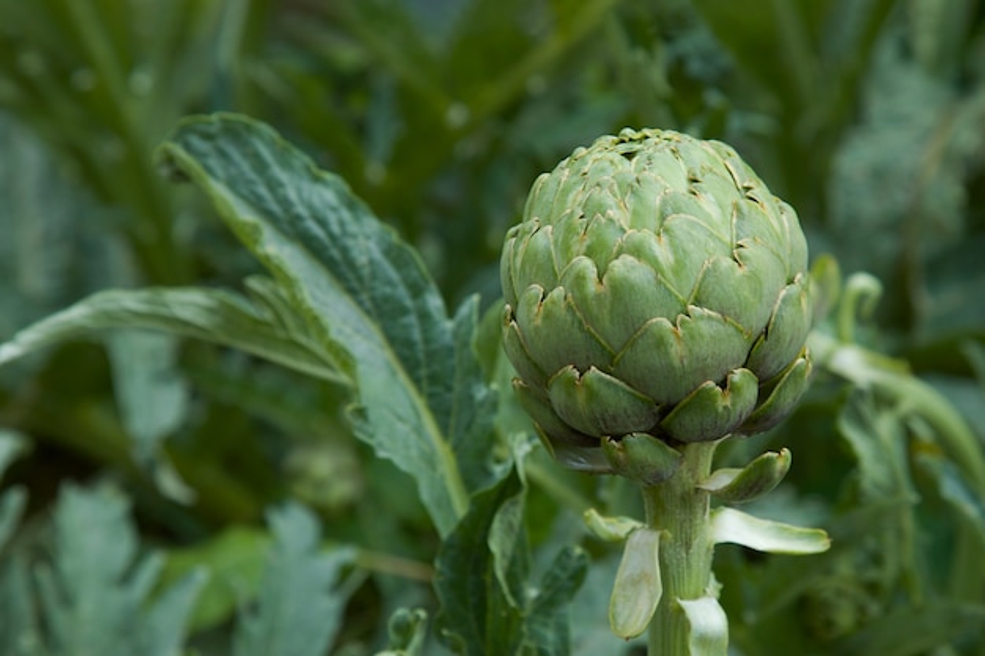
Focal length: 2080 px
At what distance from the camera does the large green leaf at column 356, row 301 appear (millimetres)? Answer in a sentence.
It's roughly 743 mm from the lens.
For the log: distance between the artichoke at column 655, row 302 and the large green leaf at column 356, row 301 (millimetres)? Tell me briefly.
Around 188 mm, point to point.
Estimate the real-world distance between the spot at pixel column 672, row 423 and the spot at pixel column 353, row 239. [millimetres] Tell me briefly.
184 mm
